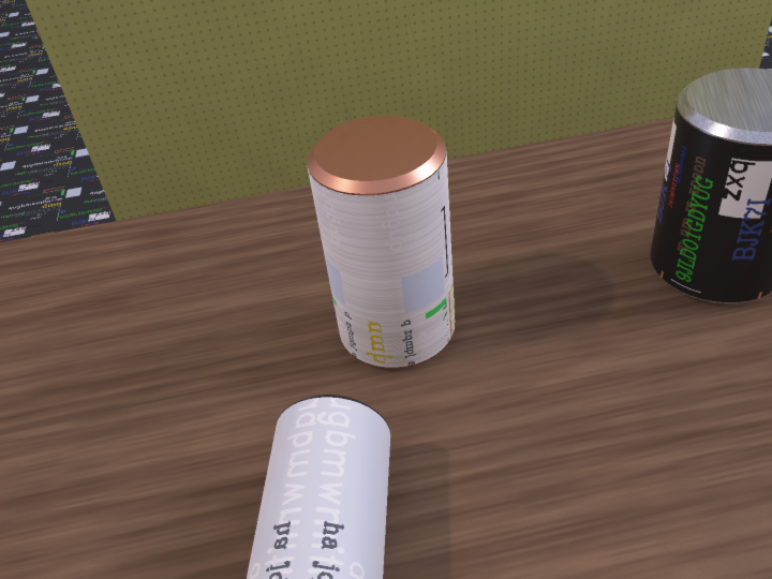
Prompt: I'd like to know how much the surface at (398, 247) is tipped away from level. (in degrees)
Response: 90°.

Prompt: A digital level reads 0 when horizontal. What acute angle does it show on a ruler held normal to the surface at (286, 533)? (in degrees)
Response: 73°.

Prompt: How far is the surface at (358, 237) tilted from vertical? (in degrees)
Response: 0°.

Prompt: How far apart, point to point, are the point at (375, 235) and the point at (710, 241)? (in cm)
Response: 18 centimeters.

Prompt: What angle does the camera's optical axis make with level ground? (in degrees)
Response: 41°.

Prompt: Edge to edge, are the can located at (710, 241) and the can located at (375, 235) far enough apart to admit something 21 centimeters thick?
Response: No.

